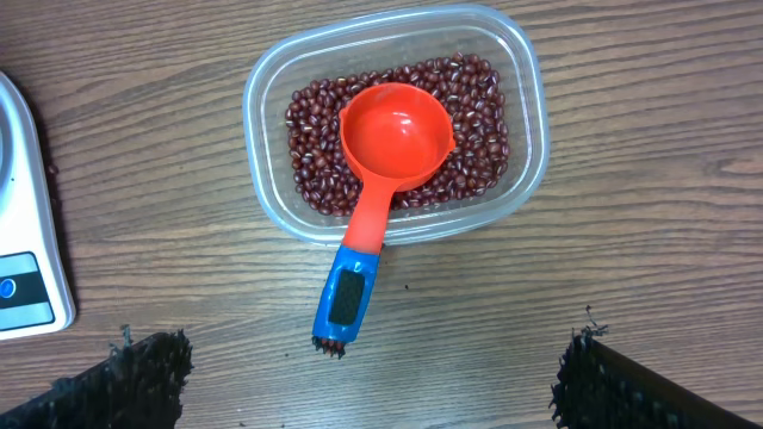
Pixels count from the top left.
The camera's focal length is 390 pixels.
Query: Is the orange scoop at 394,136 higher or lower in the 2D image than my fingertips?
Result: higher
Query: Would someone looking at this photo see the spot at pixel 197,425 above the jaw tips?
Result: no
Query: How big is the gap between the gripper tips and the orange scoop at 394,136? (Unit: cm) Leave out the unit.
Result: 16.7
